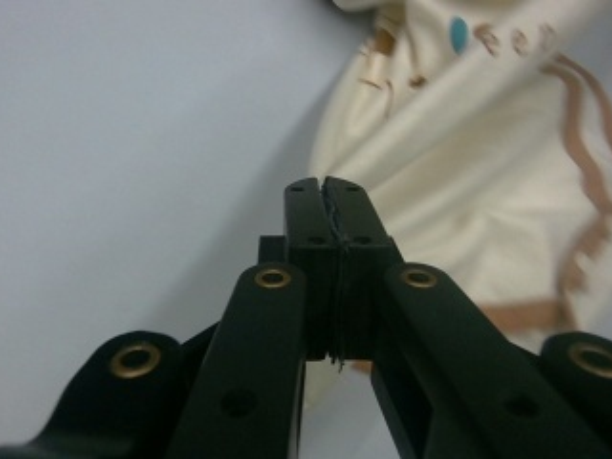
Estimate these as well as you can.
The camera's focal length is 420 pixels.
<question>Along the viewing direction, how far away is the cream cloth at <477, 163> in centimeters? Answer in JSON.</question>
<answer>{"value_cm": 19.2}</answer>
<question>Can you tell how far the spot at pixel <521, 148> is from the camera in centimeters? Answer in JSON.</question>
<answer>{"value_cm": 21.2}</answer>
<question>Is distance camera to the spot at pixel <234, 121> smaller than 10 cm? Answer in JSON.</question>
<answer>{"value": false}</answer>
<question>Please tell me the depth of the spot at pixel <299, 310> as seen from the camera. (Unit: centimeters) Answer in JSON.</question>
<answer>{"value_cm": 6.8}</answer>
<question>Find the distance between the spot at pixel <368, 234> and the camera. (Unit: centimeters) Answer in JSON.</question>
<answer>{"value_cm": 8.8}</answer>
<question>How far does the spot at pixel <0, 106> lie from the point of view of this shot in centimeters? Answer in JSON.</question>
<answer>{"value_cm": 18.6}</answer>
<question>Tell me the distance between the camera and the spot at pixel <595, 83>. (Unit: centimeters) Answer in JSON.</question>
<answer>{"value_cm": 25.4}</answer>
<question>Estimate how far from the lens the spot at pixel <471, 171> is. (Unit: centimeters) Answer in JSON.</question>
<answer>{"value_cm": 19.0}</answer>
